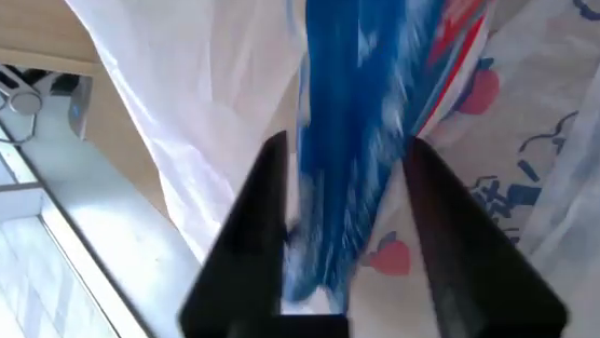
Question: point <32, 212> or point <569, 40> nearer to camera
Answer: Point <569, 40>

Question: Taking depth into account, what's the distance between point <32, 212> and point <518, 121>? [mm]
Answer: 2732 mm

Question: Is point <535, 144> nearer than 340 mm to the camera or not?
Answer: Yes

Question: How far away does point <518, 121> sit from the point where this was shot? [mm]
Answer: 160 mm

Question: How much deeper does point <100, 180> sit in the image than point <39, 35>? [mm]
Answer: 1460 mm

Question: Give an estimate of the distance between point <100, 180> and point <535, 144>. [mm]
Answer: 2044 mm

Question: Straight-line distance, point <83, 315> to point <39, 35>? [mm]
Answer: 1907 mm

